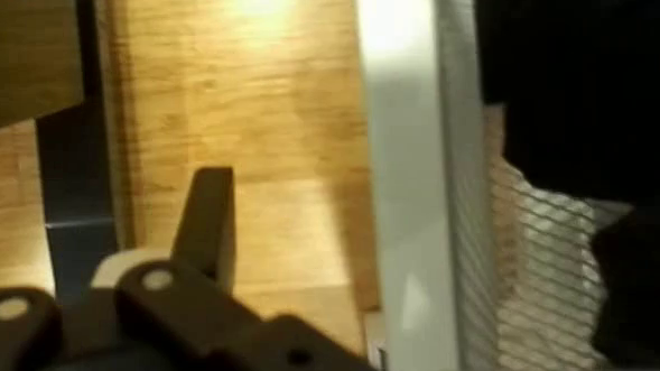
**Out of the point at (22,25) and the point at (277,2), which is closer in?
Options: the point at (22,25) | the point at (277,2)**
the point at (22,25)

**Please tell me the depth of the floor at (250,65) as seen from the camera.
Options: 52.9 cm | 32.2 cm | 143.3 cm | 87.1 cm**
87.1 cm

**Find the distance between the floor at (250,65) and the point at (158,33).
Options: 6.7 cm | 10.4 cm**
10.4 cm

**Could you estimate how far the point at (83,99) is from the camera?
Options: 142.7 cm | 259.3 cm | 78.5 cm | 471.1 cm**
78.5 cm

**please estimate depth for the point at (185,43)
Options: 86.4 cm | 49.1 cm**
86.4 cm

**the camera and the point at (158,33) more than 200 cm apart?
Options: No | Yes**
No

